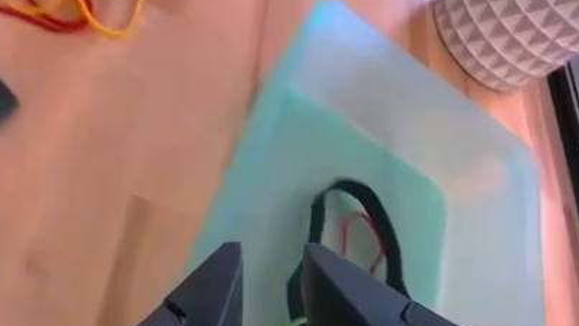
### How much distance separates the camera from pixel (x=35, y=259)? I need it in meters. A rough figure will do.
0.19

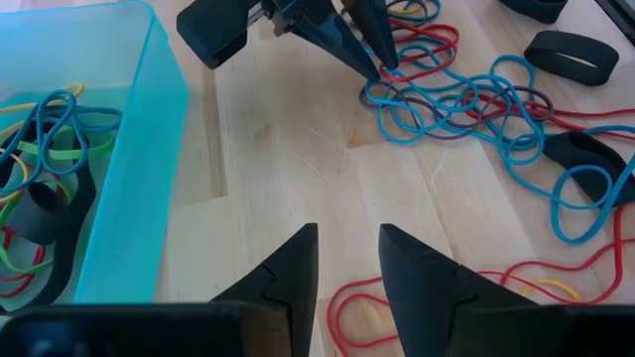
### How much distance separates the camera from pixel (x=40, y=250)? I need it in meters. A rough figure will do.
0.21

